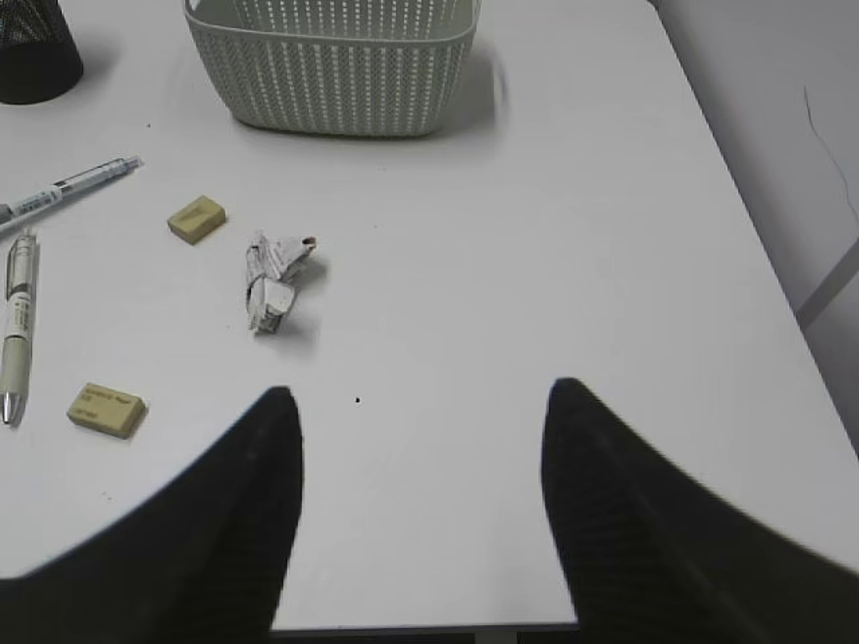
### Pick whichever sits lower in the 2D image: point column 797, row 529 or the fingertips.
Point column 797, row 529.

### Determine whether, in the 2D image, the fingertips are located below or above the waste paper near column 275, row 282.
Below.

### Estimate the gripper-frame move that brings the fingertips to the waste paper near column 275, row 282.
Left by 83 millimeters, then down by 79 millimeters, then forward by 257 millimeters.

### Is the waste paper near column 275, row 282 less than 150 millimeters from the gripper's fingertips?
No.

